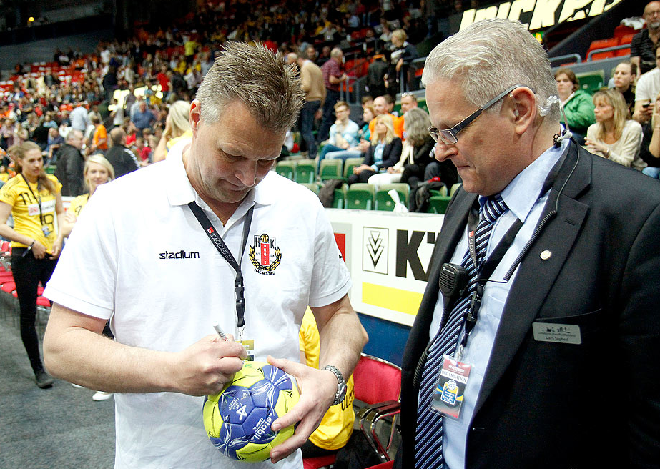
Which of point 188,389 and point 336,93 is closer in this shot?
point 188,389

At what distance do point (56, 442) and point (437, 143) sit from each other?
353cm

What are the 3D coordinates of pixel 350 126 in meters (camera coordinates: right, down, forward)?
(0.32, -1.74, 8.55)

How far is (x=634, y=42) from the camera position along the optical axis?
6.22 m

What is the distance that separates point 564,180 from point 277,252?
720 mm

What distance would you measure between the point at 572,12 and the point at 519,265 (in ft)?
33.6

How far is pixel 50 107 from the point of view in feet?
66.4

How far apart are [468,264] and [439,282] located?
0.10 meters

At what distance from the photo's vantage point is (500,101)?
1.27 m

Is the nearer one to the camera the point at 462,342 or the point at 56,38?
the point at 462,342

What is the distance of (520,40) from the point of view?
1271 mm

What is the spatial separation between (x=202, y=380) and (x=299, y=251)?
444 mm

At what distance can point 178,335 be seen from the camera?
48.8 inches

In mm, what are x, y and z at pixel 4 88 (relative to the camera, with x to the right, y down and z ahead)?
(-16069, -7221, 26146)

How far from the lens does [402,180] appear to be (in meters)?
5.80

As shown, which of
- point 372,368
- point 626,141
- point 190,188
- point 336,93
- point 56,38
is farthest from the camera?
point 56,38

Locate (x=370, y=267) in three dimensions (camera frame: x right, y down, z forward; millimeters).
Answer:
(297, 243, 3862)

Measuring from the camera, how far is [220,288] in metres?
1.28

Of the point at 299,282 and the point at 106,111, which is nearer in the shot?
the point at 299,282

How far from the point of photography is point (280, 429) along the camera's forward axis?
112 cm

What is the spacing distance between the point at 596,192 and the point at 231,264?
2.83 feet

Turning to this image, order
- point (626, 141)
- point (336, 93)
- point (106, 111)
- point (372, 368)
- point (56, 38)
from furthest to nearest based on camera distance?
point (56, 38) → point (106, 111) → point (336, 93) → point (626, 141) → point (372, 368)

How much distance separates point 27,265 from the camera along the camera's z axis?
4.55 metres
